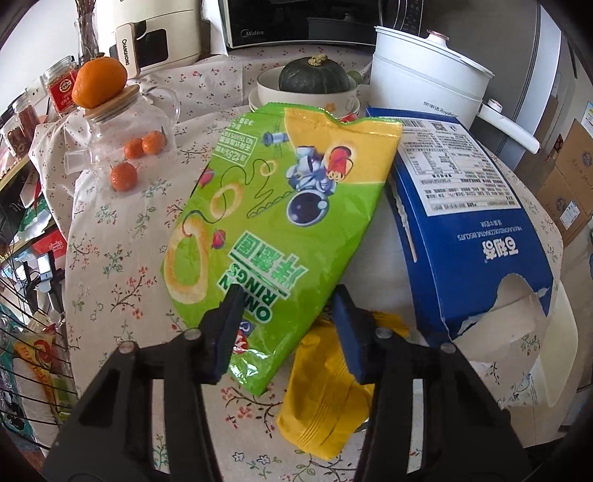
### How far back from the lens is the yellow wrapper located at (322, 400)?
about 90 millimetres

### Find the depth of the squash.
about 240 millimetres

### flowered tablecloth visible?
yes

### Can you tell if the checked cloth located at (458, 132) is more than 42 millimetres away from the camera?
not found

